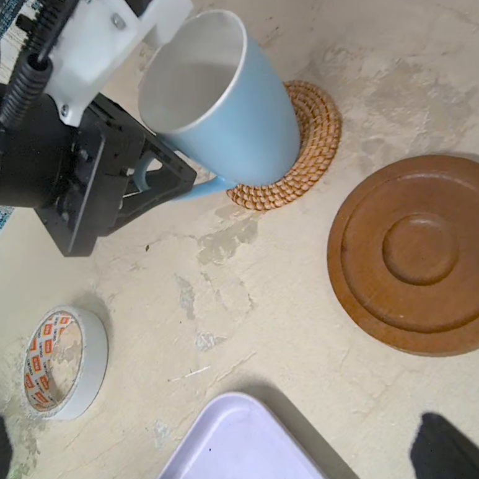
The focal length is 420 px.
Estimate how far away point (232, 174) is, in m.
0.296
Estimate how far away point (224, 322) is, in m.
0.314
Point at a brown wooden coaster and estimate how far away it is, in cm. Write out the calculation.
Pixel: (435, 239)
Edges: (433, 155), (433, 355)
Apparent size = 355 - 155 = 200 px
Actual size ~ 10.9 cm
Depth = focal length * actual size / apparent size = 420 * 10.9 / 200 = 22.9 cm
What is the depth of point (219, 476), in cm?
27.3
